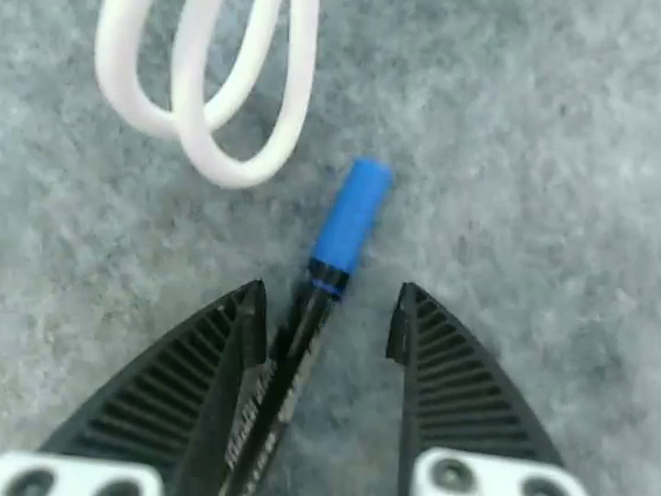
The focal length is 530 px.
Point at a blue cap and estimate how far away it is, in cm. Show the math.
Position in the image: (349, 218)
Endpoints: (330, 266), (377, 161)
Size in pixels = √((377 - 330)² + (266 - 161)²) = 115 px
True size ≈ 2.7 cm
Distance from the camera = focal length · true size / size in pixels = 530 · 2.7 / 115 = 12.4 cm
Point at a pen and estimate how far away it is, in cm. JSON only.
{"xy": [299, 343], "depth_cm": 12.1}
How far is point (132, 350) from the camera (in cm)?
12.4
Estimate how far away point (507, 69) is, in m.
0.137
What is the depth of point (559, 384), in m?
0.127
